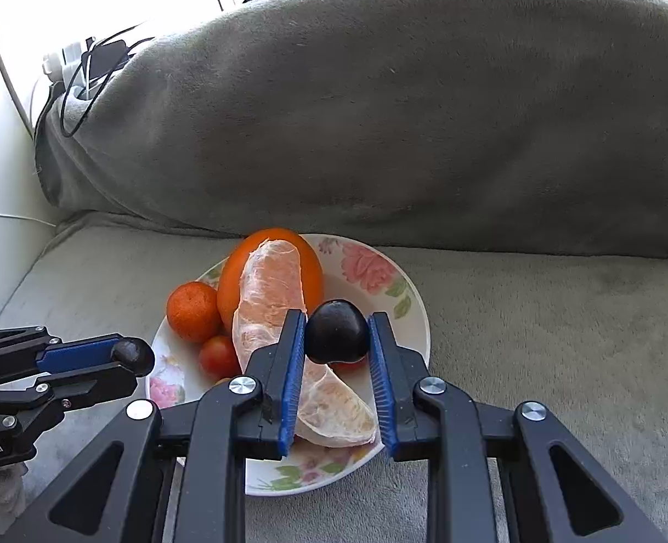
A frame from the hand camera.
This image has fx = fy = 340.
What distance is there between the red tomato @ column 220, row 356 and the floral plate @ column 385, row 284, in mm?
Around 111 mm.
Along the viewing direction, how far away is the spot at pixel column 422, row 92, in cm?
About 16.4 cm from the camera.
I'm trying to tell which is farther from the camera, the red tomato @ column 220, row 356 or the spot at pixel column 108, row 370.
Probably the red tomato @ column 220, row 356.
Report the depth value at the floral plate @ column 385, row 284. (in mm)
It's 209 mm away.
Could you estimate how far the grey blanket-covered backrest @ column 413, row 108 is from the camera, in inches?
It's roughly 6.8 in from the lens.
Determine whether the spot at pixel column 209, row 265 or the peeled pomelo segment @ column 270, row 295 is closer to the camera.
I'd say the peeled pomelo segment @ column 270, row 295.
